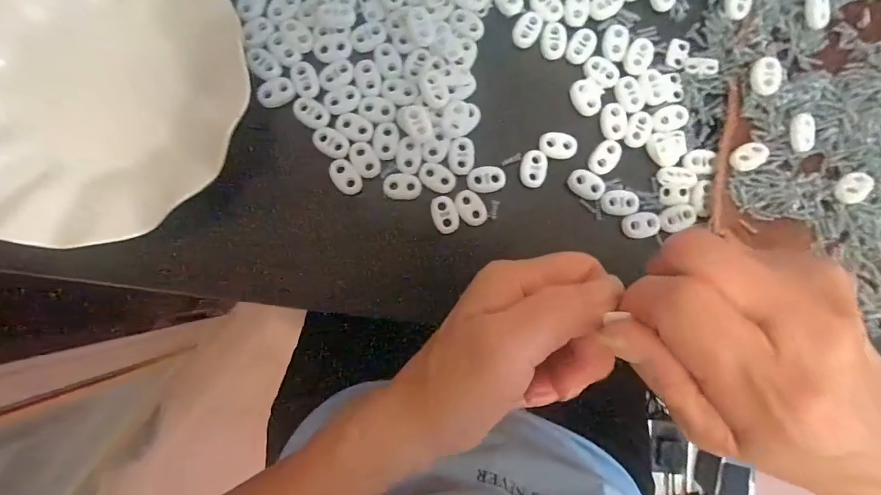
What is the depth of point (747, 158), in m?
0.253
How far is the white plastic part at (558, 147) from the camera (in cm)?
25.9
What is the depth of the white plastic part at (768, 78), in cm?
25.4
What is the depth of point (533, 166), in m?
0.254
